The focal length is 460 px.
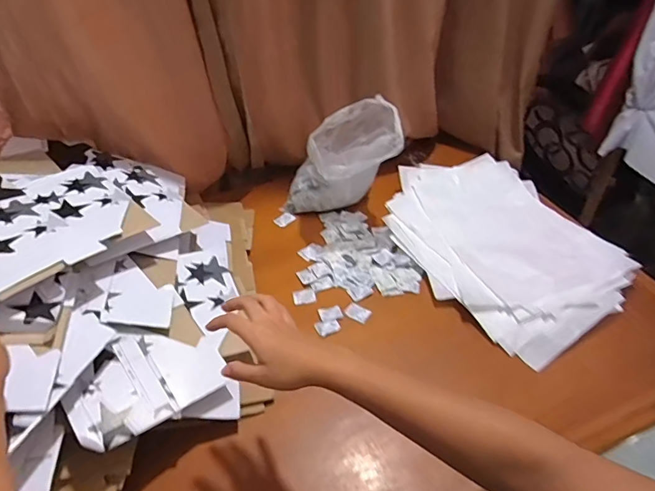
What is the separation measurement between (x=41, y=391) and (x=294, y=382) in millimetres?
294

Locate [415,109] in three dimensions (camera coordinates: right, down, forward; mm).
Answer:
(188, -294, 1003)

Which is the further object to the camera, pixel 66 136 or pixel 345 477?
pixel 66 136

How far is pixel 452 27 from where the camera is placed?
0.965 metres

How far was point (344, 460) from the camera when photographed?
63.5 cm

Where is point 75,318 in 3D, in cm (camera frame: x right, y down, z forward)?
(-32.6, 9.5, 57.5)

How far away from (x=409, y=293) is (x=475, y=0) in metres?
0.580

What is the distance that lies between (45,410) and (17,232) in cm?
25.5

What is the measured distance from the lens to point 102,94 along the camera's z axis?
785 millimetres

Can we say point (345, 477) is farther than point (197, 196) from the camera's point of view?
No

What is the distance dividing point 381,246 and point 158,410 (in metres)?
0.514

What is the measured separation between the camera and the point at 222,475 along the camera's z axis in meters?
0.611

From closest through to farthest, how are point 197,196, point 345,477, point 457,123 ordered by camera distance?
point 345,477
point 197,196
point 457,123

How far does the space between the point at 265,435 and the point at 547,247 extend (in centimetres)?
61.5

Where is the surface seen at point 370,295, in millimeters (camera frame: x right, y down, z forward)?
(77, 90, 835)

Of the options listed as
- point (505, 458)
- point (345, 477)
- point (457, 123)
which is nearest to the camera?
point (505, 458)

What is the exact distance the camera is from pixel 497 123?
1.091 m

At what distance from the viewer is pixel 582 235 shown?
88.8 cm

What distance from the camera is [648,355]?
0.821m

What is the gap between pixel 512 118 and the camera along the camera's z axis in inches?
42.39

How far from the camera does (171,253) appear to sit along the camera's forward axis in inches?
29.73

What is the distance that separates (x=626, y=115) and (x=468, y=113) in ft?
1.277

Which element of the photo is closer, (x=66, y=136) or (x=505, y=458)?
(x=505, y=458)
